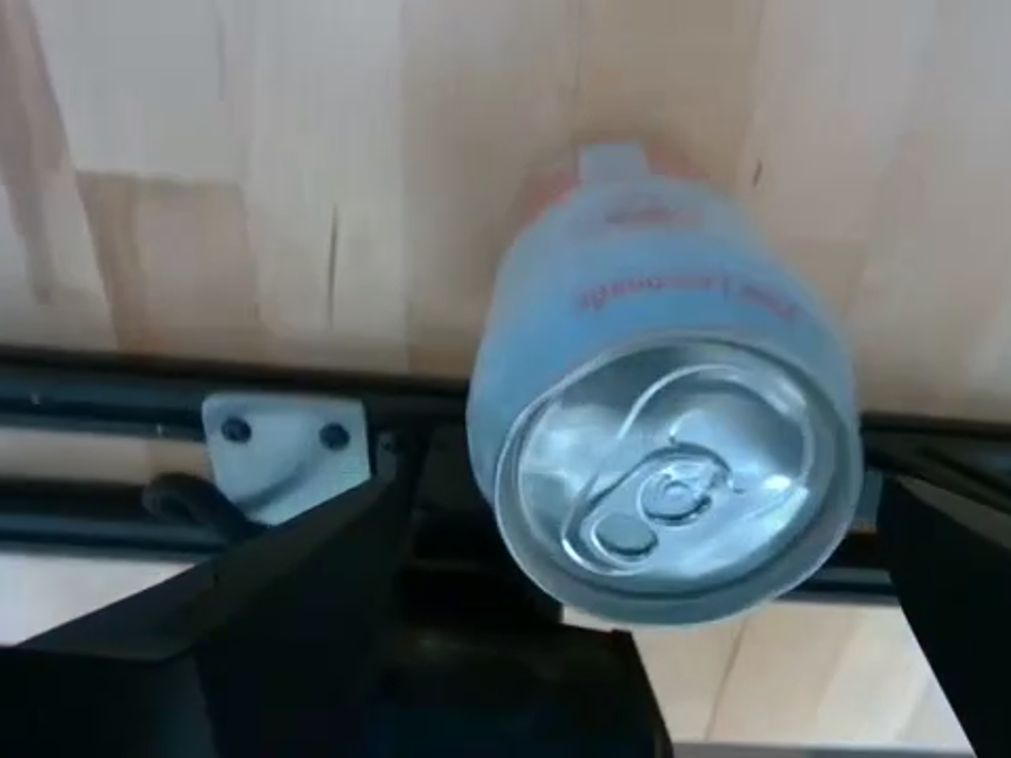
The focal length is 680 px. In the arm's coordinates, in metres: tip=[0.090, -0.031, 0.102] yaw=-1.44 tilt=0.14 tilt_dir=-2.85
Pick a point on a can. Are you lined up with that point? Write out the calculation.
Can: at (664, 417)
Going straight down, the gripper lands at: (633, 505)
Error right in the image ≈ 0.003 m
Error up in the image ≈ 0.019 m
Image right, in the arm's axes = (cos(yaw), sin(yaw)) = (cos(-1.44), sin(-1.44)) = (0.130, -0.991)
Image up, in the arm's axes = (-sin(yaw), cos(yaw)) = (0.991, 0.130)
Move = error right * image right + error up * image up = 0.003 * (0.130, -0.991) + 0.019 * (0.991, 0.130) = (0.019, -0.001) m
Target = tip + move = (0.090, -0.031) + (0.019, -0.001) = (0.109, -0.032) m
Length of the move = sqrt(0.019^2 + (-0.001)^2) = 0.019 m
Lined up (within 0.02 m)? 0.019 < 0.02, so yes
